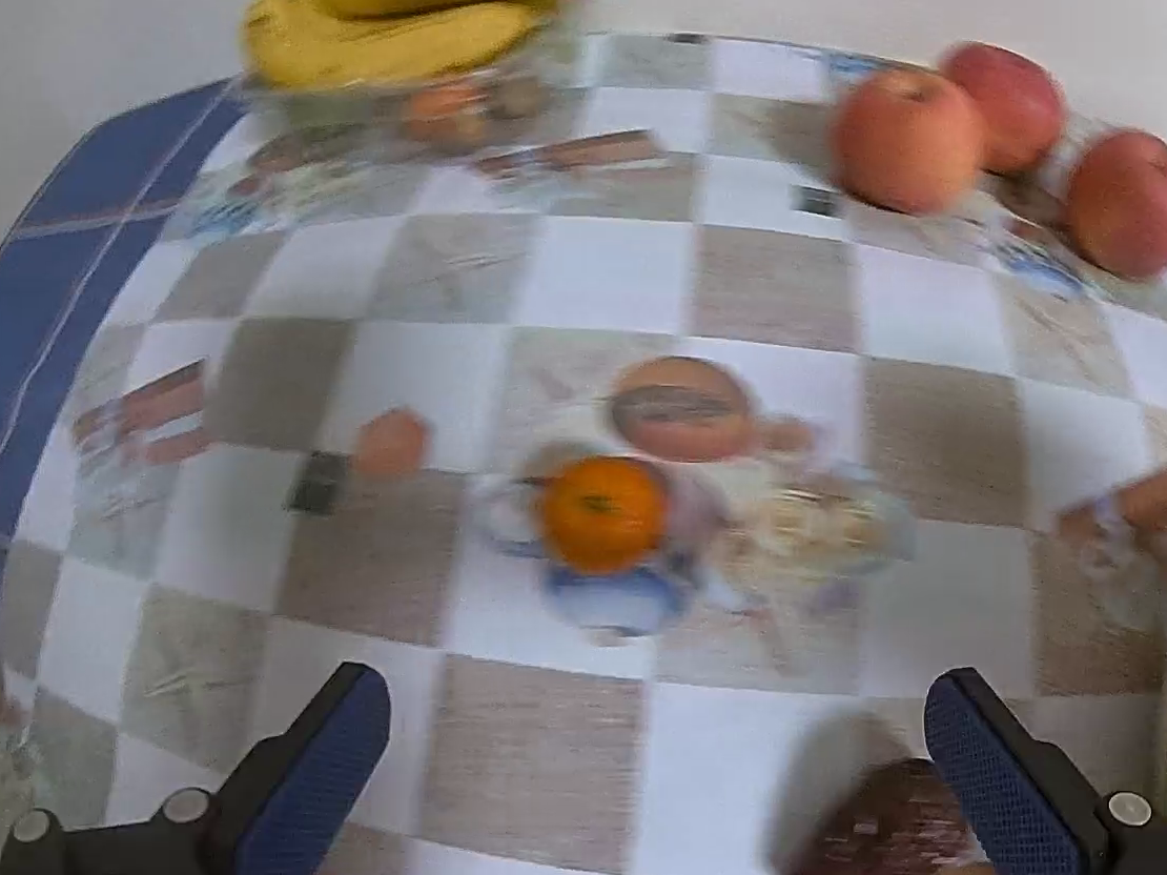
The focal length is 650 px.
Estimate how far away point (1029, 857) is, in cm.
6.9
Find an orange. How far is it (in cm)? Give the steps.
Position in the image: (601, 505)
Opposite edges: (540, 515), (666, 515)
Span in the image = 666 - 540 = 126 px
Actual span ≈ 3.7 cm
Distance = focal length · actual span / span in the image = 650 · 3.7 / 126 = 19.1 cm
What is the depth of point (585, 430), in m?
0.227
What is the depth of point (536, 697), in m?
0.192
